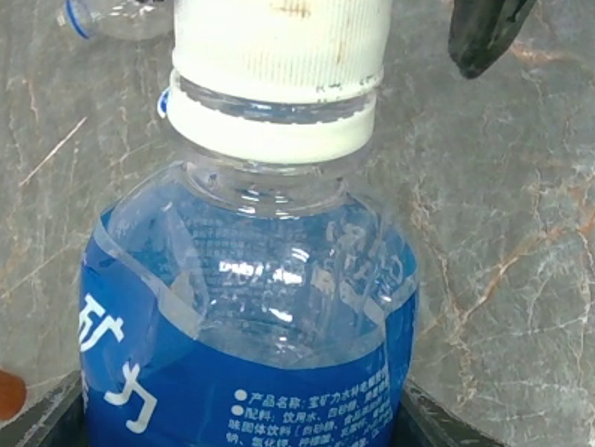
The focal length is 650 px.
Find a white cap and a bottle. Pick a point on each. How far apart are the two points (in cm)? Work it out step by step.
White cap: pixel (284, 8), depth ≈ 7.8 cm
Bottle: pixel (249, 282), depth ≈ 9.8 cm
Gap across the image ≈ 3.3 cm
Depth gap = 9.8 − 7.8 = 2.0 cm
Distance = √(gap across the image² + depth gap²) = √(3.3² + 2.0²) = 3.9 cm
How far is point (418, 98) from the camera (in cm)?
36.6
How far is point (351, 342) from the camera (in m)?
0.10
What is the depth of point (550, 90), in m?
0.34
